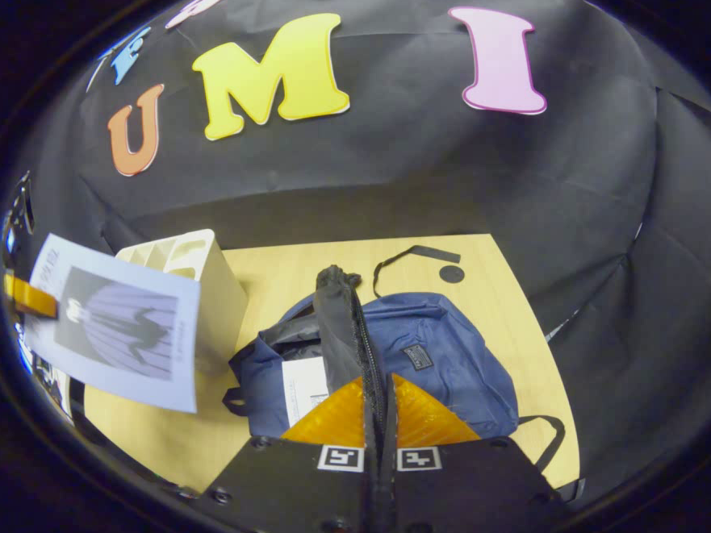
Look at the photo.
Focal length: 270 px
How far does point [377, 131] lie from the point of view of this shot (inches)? 18.5 inches.
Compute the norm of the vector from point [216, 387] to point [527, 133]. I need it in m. 0.835 metres.
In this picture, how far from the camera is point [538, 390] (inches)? 12.0 inches.
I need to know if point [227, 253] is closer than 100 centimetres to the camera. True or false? True.
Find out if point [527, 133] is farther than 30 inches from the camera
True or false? False.
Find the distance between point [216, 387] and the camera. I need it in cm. 40.7 centimetres.
